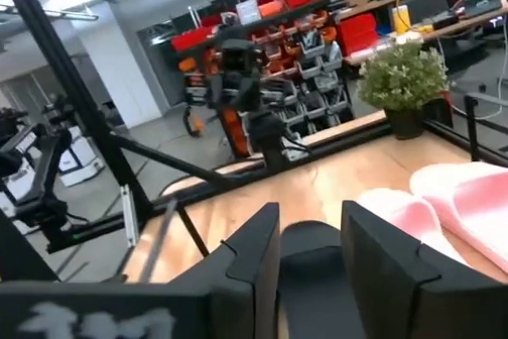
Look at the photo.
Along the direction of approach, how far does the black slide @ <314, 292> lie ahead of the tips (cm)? 18 cm
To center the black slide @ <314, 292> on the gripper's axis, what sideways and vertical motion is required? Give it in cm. right 3 cm; down 20 cm
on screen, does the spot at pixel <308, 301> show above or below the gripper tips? below
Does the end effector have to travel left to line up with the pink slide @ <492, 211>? no
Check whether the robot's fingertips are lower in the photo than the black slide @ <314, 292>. no
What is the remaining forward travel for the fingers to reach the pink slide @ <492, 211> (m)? 0.24 m
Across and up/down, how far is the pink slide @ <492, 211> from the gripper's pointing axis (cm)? right 24 cm; down 13 cm
